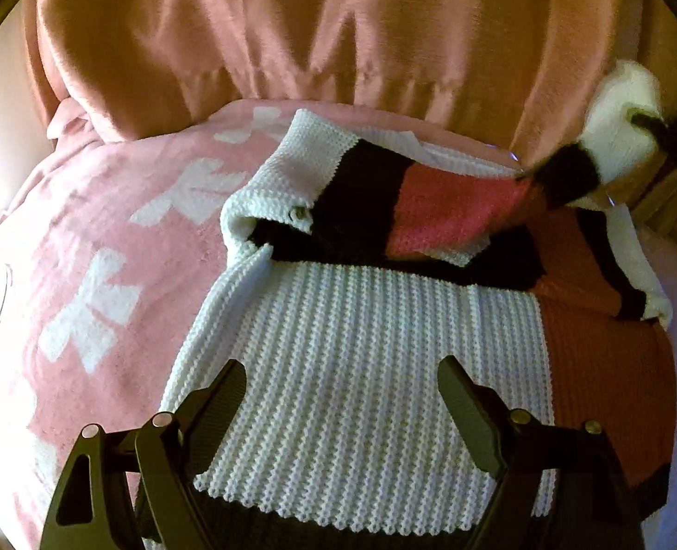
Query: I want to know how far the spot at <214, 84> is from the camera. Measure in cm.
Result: Around 29.5 cm
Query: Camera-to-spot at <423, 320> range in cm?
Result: Around 16.2 cm
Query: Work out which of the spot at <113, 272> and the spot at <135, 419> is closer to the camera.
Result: The spot at <135, 419>
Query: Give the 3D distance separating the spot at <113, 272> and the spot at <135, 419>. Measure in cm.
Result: Around 12.4 cm
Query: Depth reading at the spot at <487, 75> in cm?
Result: Around 22.9 cm
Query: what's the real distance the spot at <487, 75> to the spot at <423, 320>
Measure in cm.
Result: Around 28.6 cm
